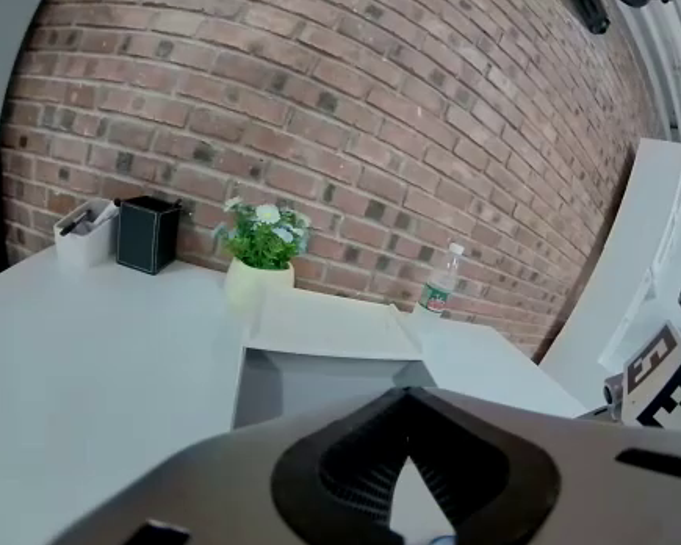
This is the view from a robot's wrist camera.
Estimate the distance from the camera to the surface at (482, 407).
About 76 mm from the camera.
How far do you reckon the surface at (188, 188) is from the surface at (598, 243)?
Best guess: 1649 mm.
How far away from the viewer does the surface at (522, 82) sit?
The depth is 429 mm.
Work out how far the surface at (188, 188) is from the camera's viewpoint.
451 mm, roughly.
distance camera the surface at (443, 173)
I'd estimate 519 mm.
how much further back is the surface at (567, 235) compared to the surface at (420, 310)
I'd say 151 mm.
